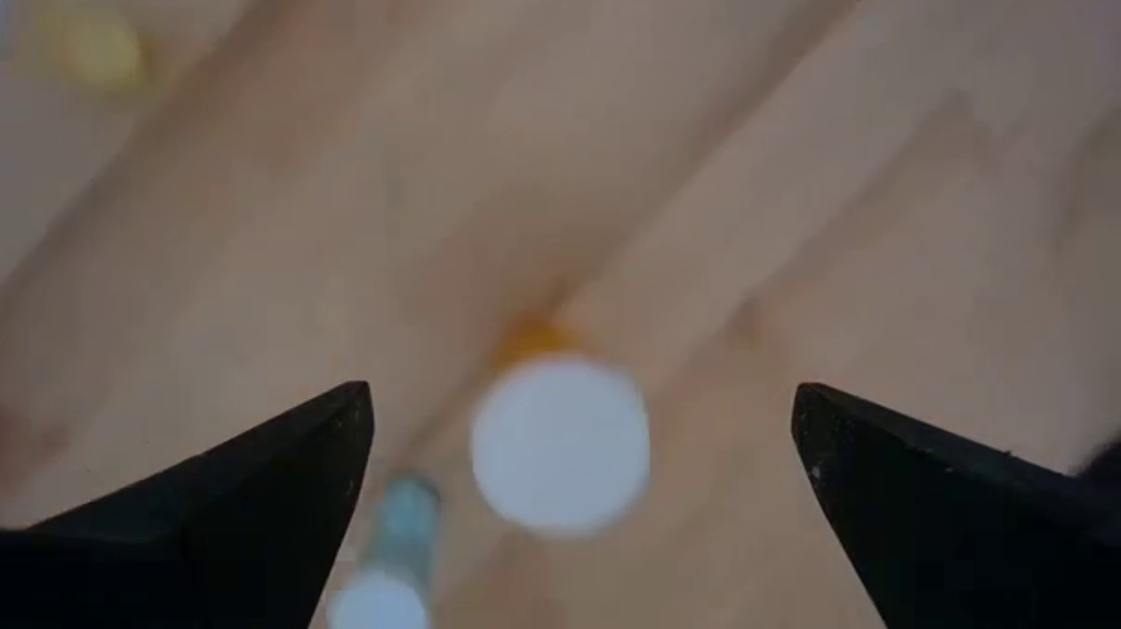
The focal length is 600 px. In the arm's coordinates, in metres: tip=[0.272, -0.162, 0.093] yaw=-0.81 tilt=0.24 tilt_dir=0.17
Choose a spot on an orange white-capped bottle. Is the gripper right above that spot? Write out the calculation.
Orange white-capped bottle: at (560, 440)
Going straight down, the gripper lands at: (552, 357)
Offset right in the picture ≈ 0.002 m
Offset up in the picture ≈ -0.021 m
Picture right, in the arm's axes = (cos(yaw), sin(yaw)) = (cos(-0.81), sin(-0.81)) = (0.689, -0.724)
Picture up, in the arm's axes = (-sin(yaw), cos(yaw)) = (0.724, 0.689)
Move = offset right × picture right + offset up × picture up = 0.002 × (0.689, -0.724) + (-0.021) × (0.724, 0.689) = (-0.014, -0.016) m
Goal = tip + move = (0.272, -0.162) + (-0.014, -0.016) = (0.258, -0.178) m
Distance to move = √((-0.014)² + (-0.016)²) = 0.021 m
Lined up (within 0.02 m)? 0.021 ≥ 0.02, so no
